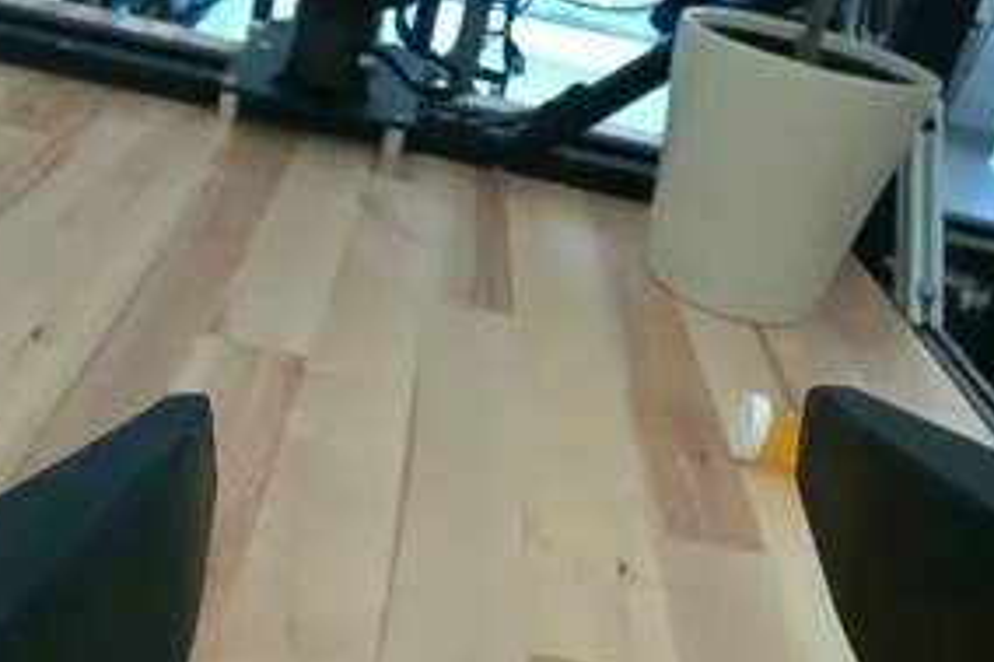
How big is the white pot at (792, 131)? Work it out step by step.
True size ≈ 13.4 cm
Edges: (732, 313), (806, 65)
Size in pixels = √((806 − 732)² + (313 − 65)²) = 259 px
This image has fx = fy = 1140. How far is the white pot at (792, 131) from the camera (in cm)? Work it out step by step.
Depth = focal length × true size ÷ size in pixels = 1140 × 13.4 ÷ 259 = 59.0 cm
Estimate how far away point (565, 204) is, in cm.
70.4
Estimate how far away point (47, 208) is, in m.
0.545
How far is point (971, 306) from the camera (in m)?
0.755
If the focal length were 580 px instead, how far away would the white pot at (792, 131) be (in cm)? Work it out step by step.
Depth = focal length × true size ÷ size in pixels = 580 × 13.4 ÷ 259 = 30.0 cm
